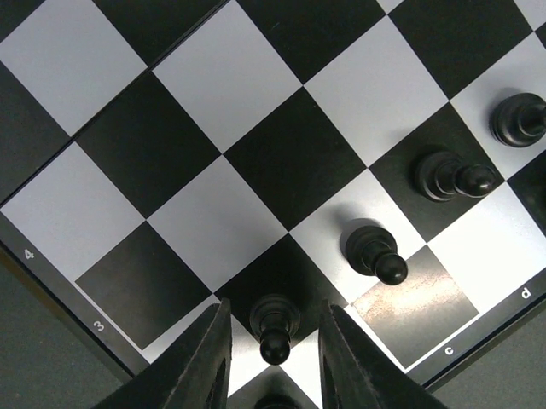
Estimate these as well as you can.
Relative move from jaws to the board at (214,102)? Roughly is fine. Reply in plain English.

The move is 1 in left, 2 in up and 1 in forward.

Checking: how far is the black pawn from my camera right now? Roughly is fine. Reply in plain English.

It's about 4 in away.

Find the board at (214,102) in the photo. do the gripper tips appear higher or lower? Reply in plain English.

The gripper tips are lower in the photo.

